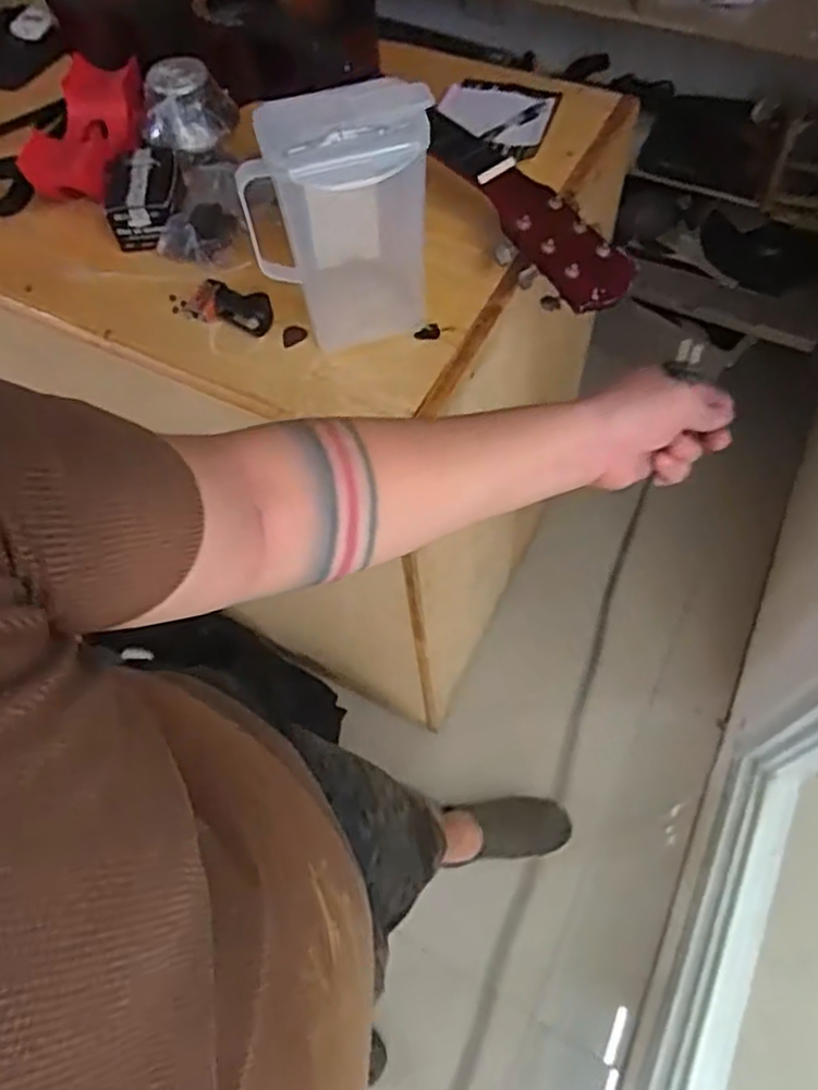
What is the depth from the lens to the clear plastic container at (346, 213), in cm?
67.9
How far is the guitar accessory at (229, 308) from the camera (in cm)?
77.2
